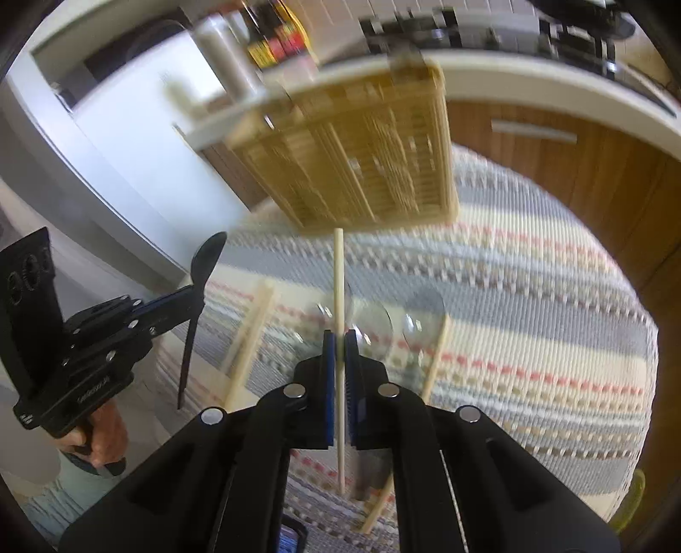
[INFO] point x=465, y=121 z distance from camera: 300 millimeters
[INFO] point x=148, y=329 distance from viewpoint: 123 millimeters
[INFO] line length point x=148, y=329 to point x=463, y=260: 252 millimeters
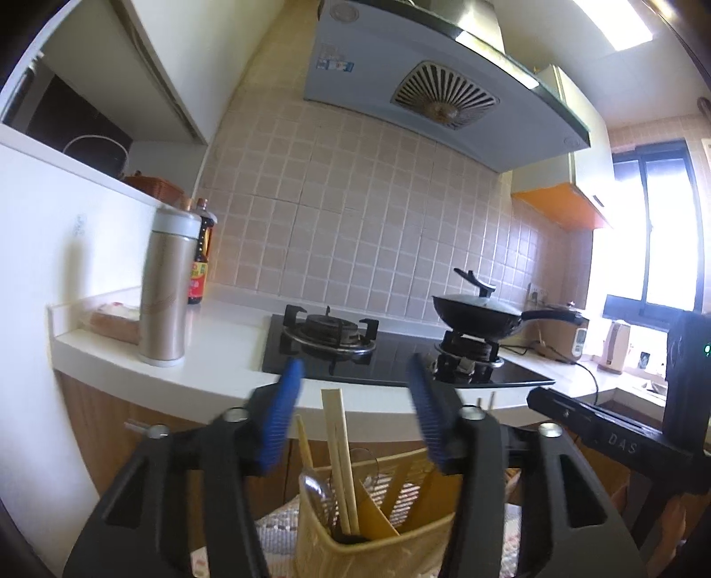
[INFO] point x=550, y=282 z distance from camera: 1207 millimeters
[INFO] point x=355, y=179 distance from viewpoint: 890 millimeters
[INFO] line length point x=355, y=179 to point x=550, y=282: 1144 millimeters
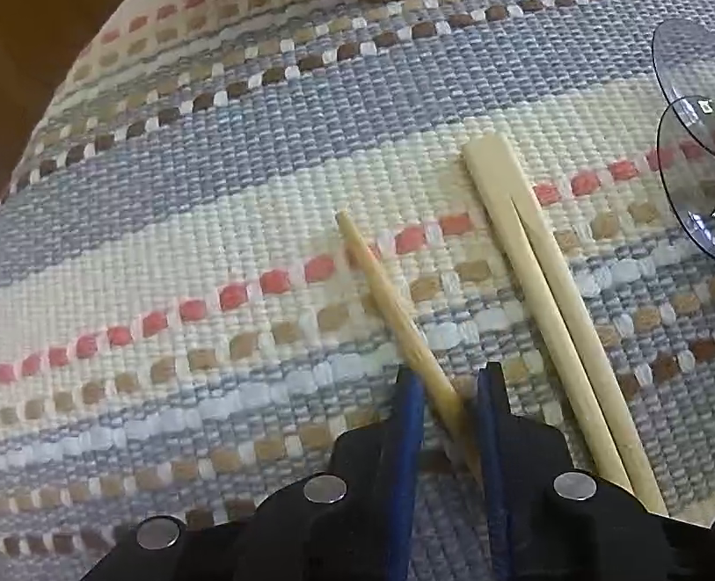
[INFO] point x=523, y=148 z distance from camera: 145 millimeters
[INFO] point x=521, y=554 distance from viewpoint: 69 millimeters
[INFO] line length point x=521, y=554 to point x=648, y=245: 97 millimeters
